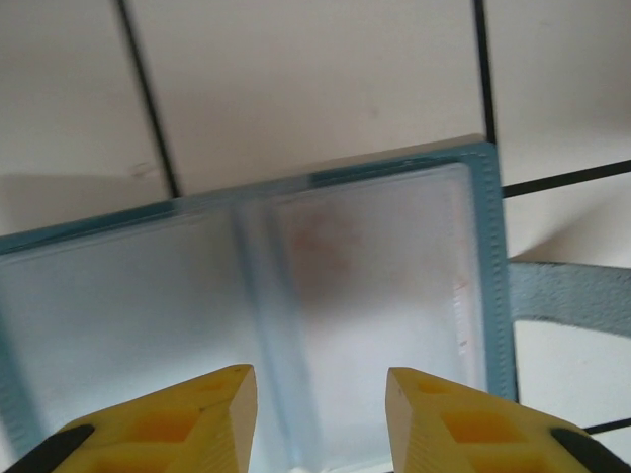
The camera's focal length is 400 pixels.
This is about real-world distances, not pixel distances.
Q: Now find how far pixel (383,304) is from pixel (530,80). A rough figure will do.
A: 8 cm
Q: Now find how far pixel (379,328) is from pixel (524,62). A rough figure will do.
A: 9 cm
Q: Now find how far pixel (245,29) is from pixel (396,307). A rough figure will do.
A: 10 cm
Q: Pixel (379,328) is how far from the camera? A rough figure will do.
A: 13 cm
